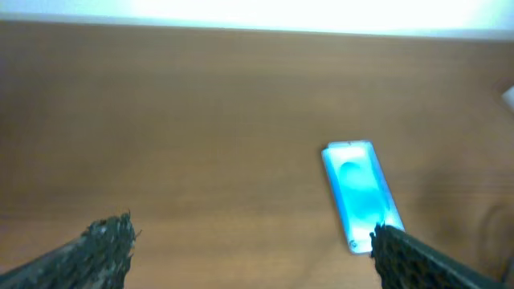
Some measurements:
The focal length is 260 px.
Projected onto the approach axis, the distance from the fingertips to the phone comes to 227 mm.
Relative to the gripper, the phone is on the right.
